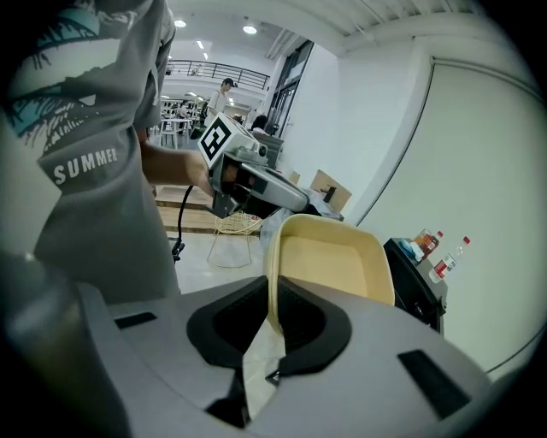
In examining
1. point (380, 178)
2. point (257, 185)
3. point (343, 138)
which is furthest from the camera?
point (343, 138)

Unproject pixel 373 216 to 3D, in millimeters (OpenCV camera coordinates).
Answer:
(876, -10, 983)

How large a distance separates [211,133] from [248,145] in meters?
0.063

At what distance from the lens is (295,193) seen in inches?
6.25

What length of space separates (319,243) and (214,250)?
4.454ft

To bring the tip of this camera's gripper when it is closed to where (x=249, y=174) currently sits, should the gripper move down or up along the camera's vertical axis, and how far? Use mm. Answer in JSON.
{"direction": "up", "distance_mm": 111}

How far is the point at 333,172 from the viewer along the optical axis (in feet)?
3.908

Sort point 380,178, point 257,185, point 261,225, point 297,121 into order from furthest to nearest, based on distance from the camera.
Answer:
point 297,121
point 261,225
point 380,178
point 257,185

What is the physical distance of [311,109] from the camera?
1.496 meters

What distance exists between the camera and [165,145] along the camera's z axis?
2490mm

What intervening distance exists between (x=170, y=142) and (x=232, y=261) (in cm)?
353.2

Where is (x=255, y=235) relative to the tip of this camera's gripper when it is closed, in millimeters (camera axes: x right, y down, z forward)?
(-232, 186, 1526)

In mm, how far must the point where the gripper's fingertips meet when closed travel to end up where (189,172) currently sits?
249

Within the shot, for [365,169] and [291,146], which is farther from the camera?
[291,146]

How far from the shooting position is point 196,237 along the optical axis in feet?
4.274

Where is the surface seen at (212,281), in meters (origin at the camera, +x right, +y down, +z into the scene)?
(-0.564, 0.579, 1.031)

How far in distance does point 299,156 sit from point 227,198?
186.1 centimetres

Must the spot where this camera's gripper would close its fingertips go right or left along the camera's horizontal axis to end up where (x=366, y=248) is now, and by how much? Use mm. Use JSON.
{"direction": "right", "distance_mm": 137}

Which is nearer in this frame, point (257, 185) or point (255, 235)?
point (257, 185)

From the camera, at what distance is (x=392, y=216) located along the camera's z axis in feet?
2.697

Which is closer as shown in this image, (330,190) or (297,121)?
(330,190)

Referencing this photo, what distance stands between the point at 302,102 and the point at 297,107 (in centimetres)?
15.6

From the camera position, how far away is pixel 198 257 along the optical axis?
45.18 inches

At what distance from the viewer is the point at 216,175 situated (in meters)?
0.177

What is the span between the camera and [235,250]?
4.525 feet

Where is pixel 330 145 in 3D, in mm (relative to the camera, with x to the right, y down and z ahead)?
(604, -782, 1225)

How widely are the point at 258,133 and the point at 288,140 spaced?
2.459 ft
